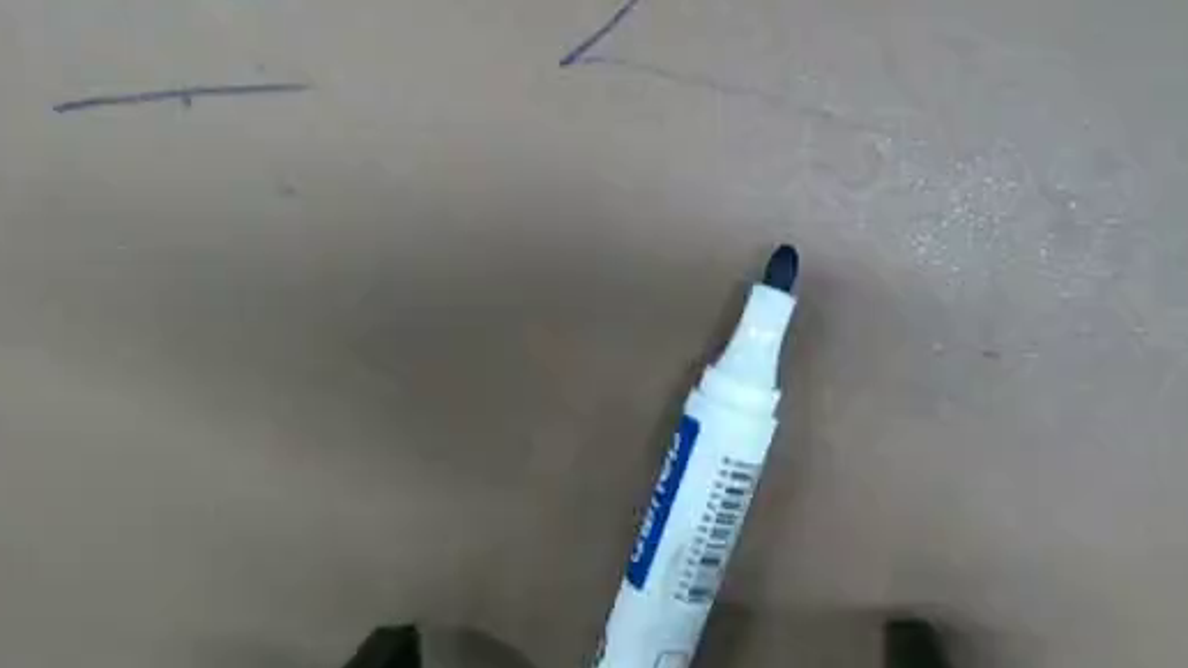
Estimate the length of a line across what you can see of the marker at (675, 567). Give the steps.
Real size ≈ 1.5 cm
Opposite edges: (631, 552), (720, 583)
Size in the image = sqrt((720 - 631)^2 + (583 - 552)^2) = 94 px
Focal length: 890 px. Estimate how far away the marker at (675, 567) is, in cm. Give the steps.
Distance from the camera = focal length * real size / size in the image = 890 * 1.5 / 94 = 14.2 cm
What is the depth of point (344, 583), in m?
0.15
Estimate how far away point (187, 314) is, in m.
0.15
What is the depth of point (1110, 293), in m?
0.14
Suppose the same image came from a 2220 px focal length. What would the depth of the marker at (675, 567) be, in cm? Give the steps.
Distance from the camera = focal length * real size / size in the image = 2220 * 1.5 / 94 = 35.4 cm
